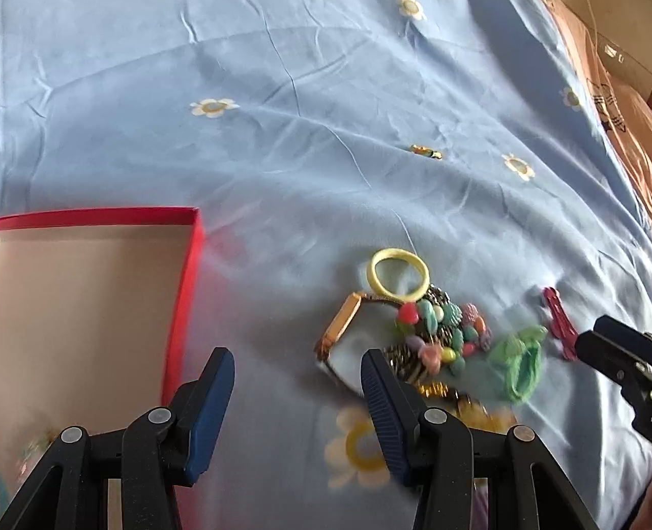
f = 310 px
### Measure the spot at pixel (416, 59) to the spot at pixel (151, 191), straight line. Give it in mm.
About 379 millimeters

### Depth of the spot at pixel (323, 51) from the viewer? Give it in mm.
About 317 millimeters

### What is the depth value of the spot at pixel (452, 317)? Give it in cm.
About 17.1 centimeters

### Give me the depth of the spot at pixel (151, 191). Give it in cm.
About 19.4 centimeters

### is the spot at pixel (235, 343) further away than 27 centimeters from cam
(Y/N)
N

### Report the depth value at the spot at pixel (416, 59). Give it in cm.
About 35.5 centimeters

